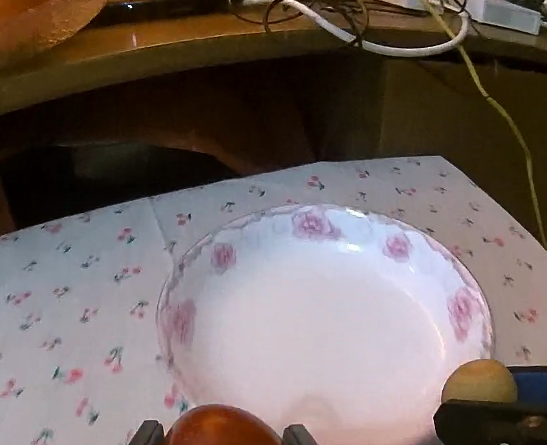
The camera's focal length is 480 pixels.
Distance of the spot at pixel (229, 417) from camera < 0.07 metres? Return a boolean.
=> False
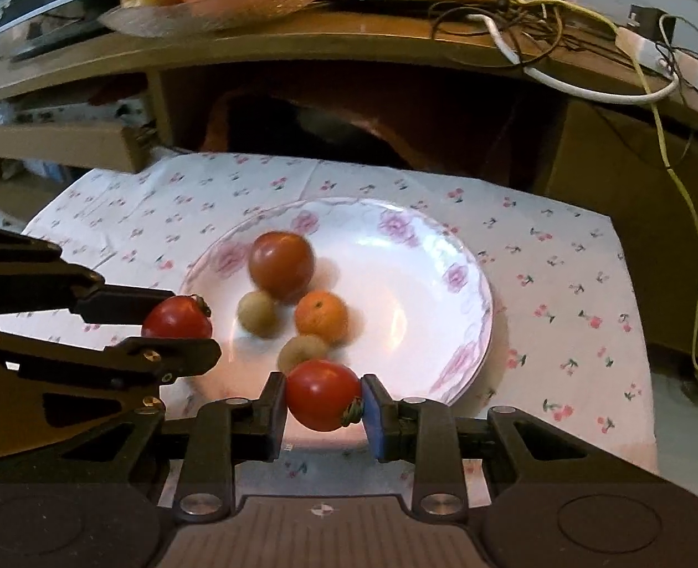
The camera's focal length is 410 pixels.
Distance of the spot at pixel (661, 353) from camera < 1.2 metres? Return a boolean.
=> True
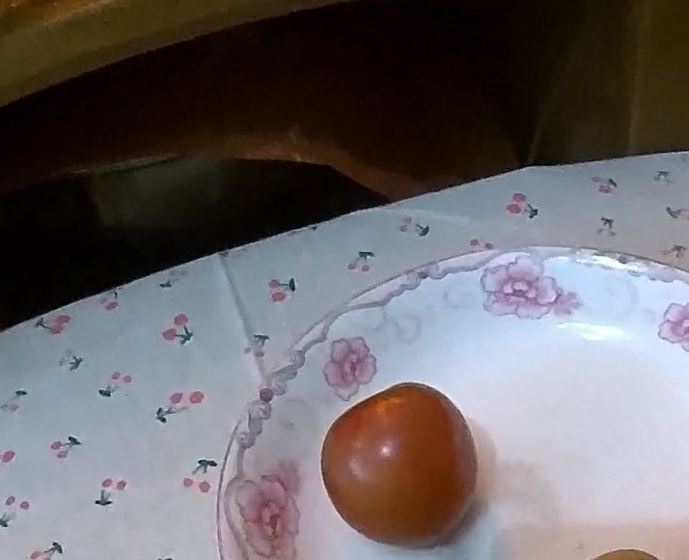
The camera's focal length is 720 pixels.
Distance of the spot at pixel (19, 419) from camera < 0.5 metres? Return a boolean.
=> True
